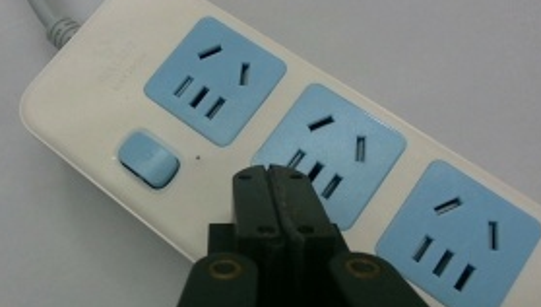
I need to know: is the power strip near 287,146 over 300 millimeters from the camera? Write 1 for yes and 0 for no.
0
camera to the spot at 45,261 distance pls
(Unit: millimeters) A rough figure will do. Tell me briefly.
Maybe 142 millimeters.
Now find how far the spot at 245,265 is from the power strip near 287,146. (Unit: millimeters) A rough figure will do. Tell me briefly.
60 millimeters
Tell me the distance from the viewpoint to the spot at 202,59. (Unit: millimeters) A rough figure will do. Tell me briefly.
Somewhere near 134 millimeters.
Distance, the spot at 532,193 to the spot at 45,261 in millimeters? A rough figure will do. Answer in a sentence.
It comes to 172 millimeters.
